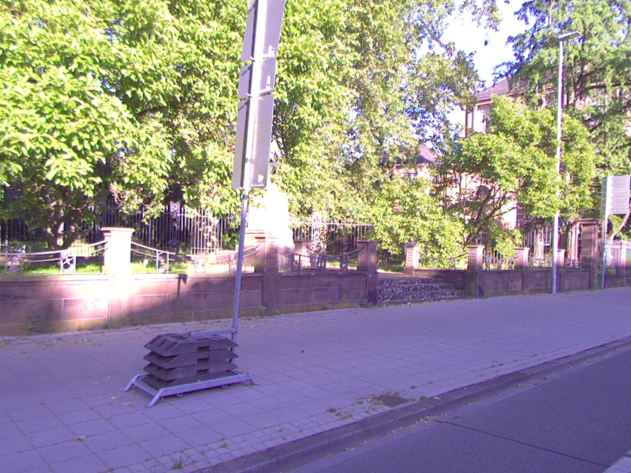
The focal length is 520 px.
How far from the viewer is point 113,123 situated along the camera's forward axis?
6109mm

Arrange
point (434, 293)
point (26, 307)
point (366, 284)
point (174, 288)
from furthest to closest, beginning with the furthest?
point (434, 293) > point (366, 284) > point (174, 288) > point (26, 307)

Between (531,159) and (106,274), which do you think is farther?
(531,159)

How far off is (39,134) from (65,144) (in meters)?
0.29

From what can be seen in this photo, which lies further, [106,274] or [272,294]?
[272,294]

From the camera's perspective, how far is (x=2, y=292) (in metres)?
6.62

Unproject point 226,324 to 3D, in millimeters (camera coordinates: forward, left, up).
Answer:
(8288, 1449, -1372)

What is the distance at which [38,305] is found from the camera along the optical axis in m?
6.92

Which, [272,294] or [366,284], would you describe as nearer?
[272,294]

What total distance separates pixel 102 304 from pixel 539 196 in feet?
47.5

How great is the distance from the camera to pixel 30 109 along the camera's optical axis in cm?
573

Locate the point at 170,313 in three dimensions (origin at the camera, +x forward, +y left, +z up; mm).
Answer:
(8362, 2389, -1219)

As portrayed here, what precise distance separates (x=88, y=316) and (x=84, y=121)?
3025 mm

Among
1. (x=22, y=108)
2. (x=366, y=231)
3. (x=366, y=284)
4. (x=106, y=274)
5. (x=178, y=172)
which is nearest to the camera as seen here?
(x=22, y=108)

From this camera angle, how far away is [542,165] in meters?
17.5

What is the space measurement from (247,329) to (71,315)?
8.46 feet

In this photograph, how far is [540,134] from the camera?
1861cm

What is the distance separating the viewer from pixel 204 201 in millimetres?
7950

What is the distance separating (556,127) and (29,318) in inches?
677

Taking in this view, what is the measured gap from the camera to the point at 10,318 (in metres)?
6.70

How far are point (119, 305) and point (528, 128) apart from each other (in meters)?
15.9

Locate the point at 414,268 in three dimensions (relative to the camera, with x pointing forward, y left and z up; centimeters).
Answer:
(1678, -316, -102)

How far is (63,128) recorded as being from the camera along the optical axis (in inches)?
228
